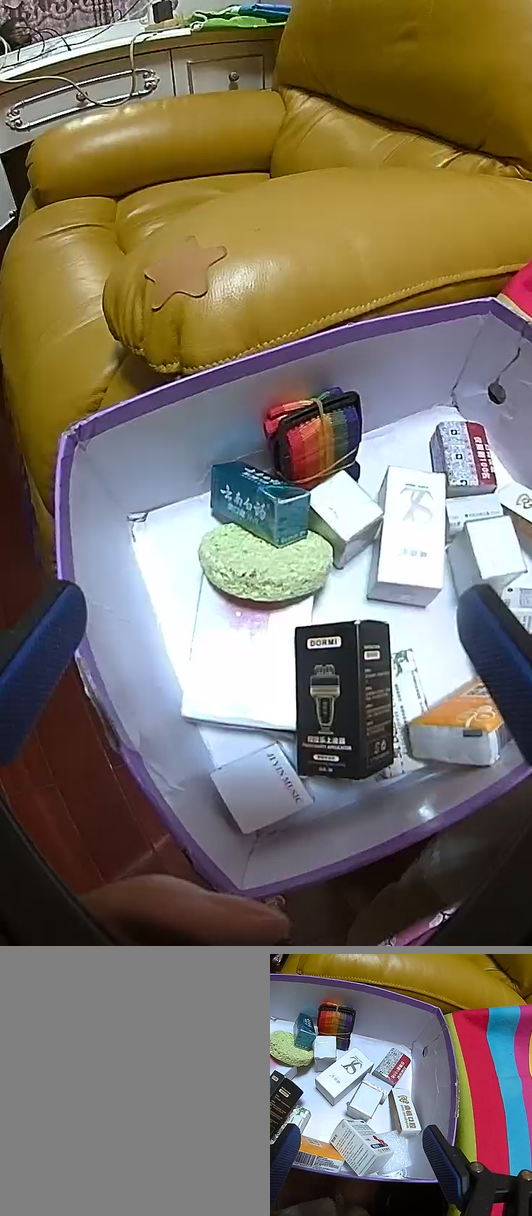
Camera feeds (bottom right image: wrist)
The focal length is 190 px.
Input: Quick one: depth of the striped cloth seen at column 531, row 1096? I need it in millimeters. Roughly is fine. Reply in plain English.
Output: It's 269 millimetres away.
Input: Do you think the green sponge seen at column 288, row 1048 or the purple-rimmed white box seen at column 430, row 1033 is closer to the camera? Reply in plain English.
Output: The green sponge.
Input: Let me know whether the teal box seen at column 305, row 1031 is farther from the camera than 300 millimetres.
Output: No
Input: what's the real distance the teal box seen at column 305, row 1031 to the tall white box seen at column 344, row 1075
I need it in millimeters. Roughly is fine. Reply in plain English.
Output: About 84 millimetres.
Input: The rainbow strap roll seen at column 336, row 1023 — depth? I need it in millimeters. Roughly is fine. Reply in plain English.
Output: Maybe 264 millimetres.
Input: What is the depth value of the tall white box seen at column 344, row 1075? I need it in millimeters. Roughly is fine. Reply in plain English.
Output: The depth is 268 millimetres.
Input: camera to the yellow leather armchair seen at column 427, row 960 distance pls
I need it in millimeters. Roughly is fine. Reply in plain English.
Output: I'd estimate 257 millimetres.
